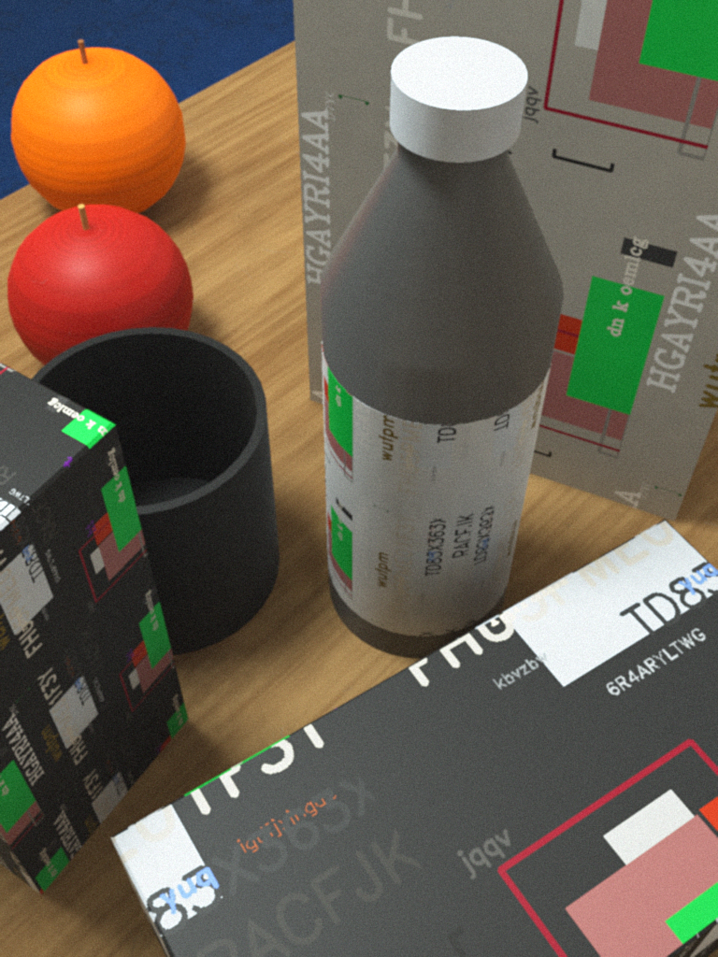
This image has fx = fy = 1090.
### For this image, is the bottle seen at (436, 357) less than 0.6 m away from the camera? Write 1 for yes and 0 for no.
1

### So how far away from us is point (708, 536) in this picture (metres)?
It's about 0.409 m away.

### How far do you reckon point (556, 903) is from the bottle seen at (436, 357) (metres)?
Looks like 0.134 m.

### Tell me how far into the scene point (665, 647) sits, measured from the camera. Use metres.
Its depth is about 0.306 m.

